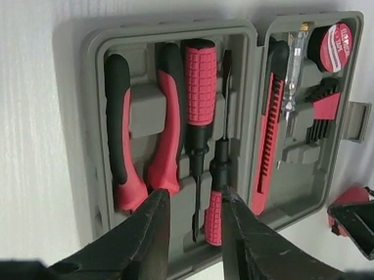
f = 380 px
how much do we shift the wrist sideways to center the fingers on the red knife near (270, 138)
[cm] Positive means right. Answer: 6.4
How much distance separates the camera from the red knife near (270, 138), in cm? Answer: 32.3
